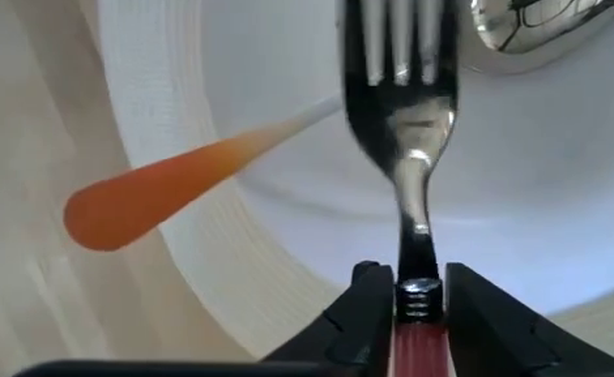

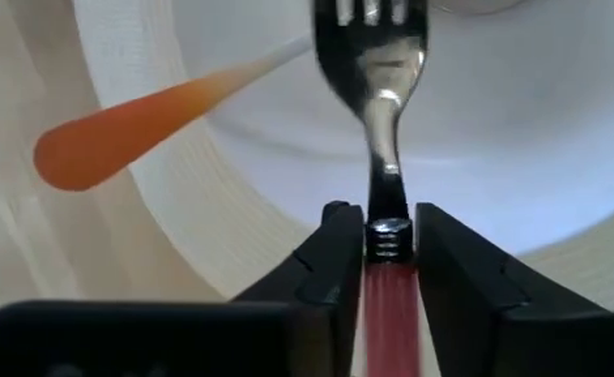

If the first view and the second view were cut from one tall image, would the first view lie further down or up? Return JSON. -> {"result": "up"}
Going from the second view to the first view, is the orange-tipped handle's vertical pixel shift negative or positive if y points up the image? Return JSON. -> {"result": "negative"}
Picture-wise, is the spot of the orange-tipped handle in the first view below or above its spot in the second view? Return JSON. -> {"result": "below"}
